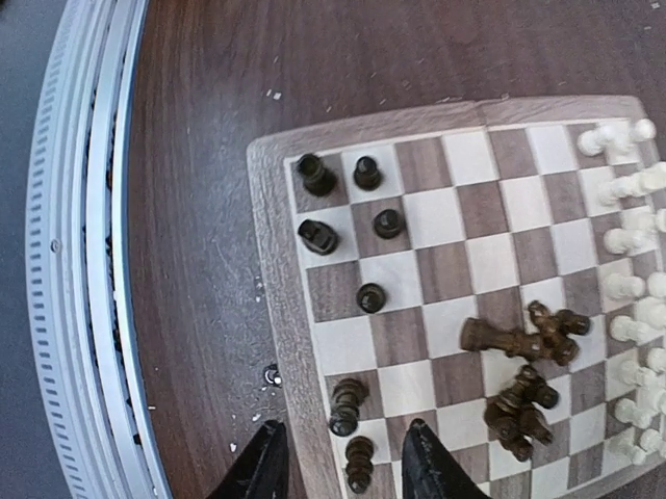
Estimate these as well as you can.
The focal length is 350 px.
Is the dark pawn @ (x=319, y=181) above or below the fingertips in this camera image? above
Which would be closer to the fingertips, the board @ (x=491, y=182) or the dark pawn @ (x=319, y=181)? dark pawn
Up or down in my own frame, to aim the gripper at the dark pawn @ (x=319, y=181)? up
